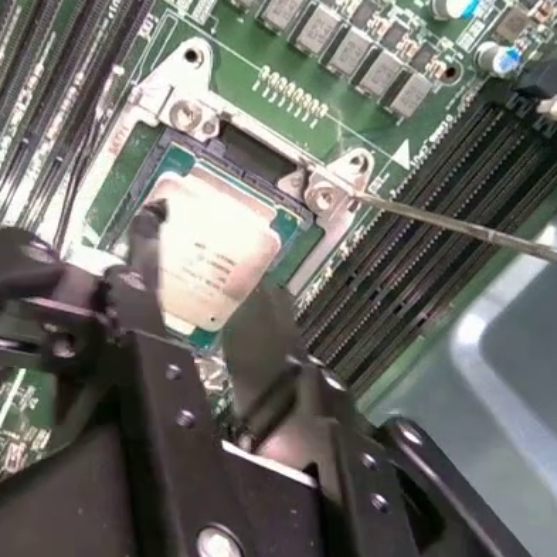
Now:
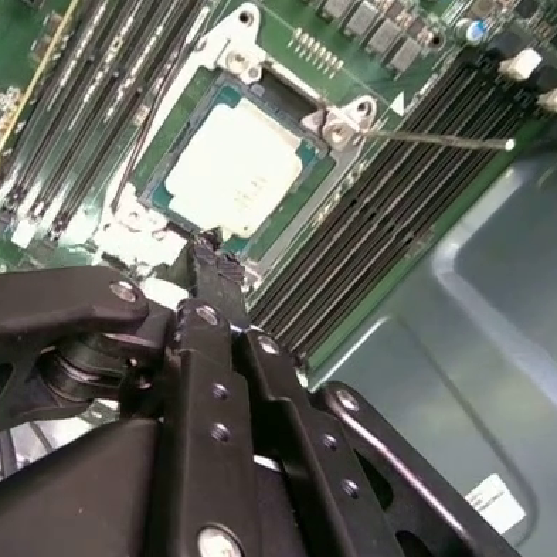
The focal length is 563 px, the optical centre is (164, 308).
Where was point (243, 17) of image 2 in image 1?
[189, 56]
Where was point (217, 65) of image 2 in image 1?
[160, 121]
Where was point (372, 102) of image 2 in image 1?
[368, 155]
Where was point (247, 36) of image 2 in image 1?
[197, 80]
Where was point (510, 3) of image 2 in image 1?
[550, 19]
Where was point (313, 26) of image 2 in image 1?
[285, 62]
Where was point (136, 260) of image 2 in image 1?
hidden
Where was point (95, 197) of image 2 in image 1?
hidden
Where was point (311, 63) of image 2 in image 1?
[284, 109]
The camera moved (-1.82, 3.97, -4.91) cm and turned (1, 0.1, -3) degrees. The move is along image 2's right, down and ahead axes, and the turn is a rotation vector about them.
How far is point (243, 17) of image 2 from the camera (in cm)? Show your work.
Same point in image 1: (189, 56)
Lens distortion: small
With the camera's turn undone = (189, 56) rotated by (-1, -0.1, 3) degrees = (201, 69)
Shift in y = 69 - 17 = 52 px
Pixels from centre = 69 - 308 = -239 px
Depth = (focal length * move down - pixels from centre * move ahead) / shift = (563 * 3.97 - (-239) * (-4.91)) / 52 = (2235.11 - 1173.49) / 52 = 1061.62 / 52 = 20.4 cm
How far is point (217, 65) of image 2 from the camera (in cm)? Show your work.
Same point in image 1: (160, 121)
Lens distortion: small
With the camera's turn undone = (160, 121) rotated by (-1, -0.1, 3) degrees = (169, 132)
Shift in y = 132 - 65 = 67 px
Pixels from centre = 132 - 308 = -176 px
Depth = (focal length * move down - pixels from centre * move ahead) / shift = (563 * 3.97 - (-176) * (-4.91)) / 67 = (2235.11 - 864.16) / 67 = 1370.95 / 67 = 20.5 cm
